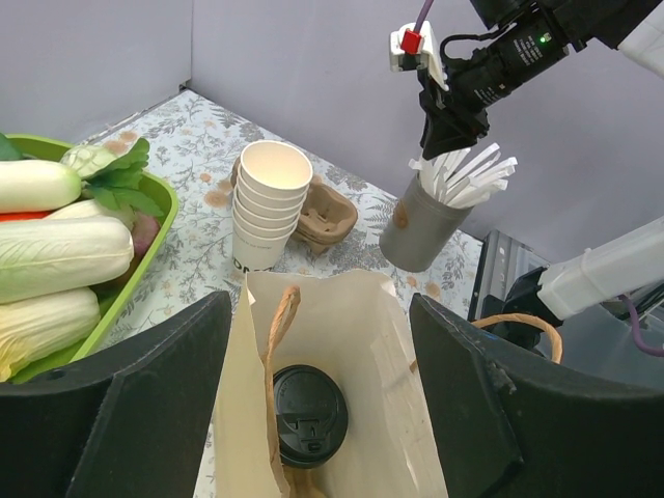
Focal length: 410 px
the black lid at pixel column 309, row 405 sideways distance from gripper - Left 1.2 centimeters
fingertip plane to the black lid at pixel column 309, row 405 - 4.7 centimeters
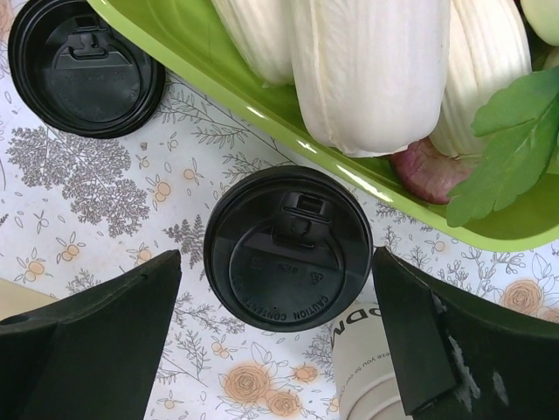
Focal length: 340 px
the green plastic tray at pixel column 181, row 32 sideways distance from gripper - Left 7.1 centimeters
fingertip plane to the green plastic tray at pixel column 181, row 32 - 17.9 centimeters
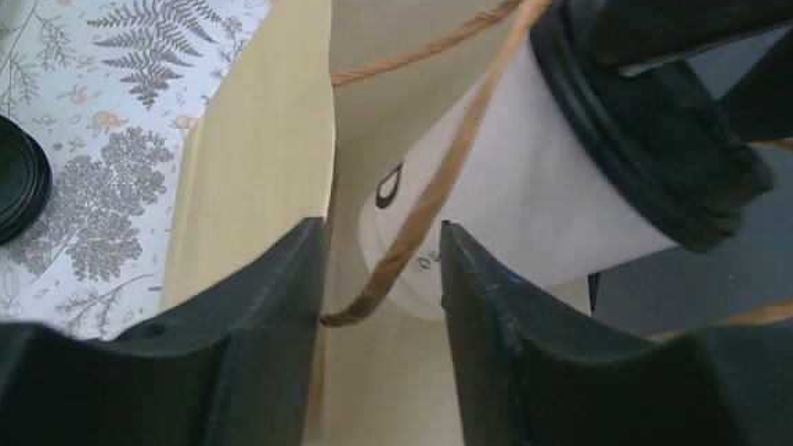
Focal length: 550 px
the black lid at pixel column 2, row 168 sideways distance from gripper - Left 25.8 centimeters
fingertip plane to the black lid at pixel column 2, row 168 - 14.7 centimeters
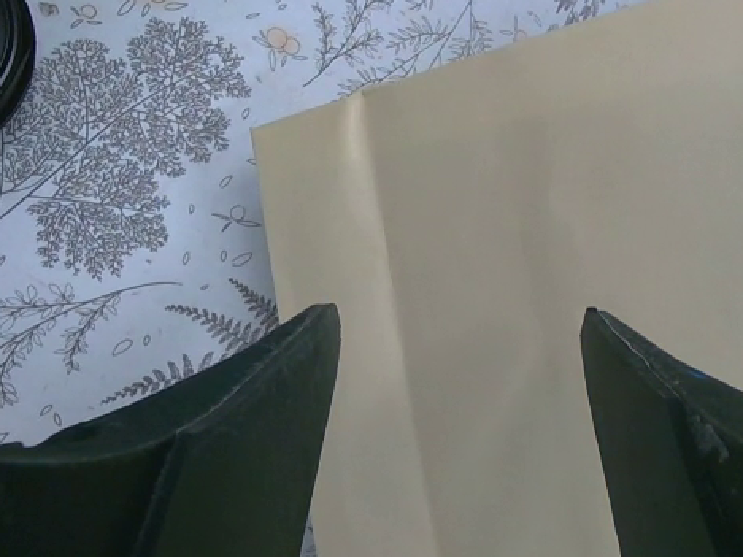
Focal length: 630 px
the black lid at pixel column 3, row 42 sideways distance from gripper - Left 15.7 centimeters
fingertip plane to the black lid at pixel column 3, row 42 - 10.6 centimeters
